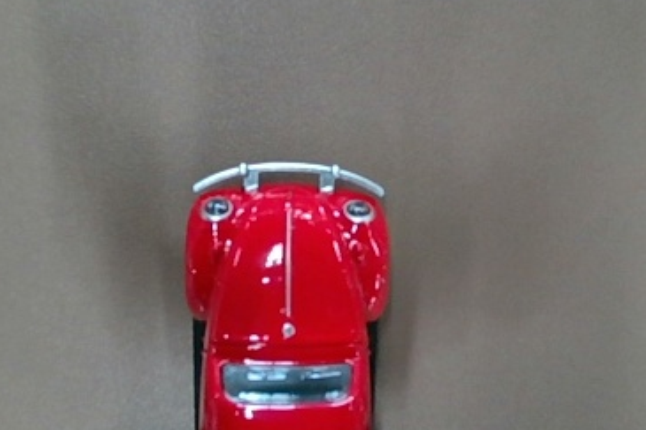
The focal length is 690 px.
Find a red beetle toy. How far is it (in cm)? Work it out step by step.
Pixel: (287, 259)
Endpoints: (199, 391), (372, 391)
Apparent size = 372 - 199 = 173 px
True size ≈ 3.6 cm
Depth = focal length × true size / apparent size = 690 × 3.6 / 173 = 14.4 cm
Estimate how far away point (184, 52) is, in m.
0.155
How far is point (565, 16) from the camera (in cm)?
15.9
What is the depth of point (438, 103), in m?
0.160
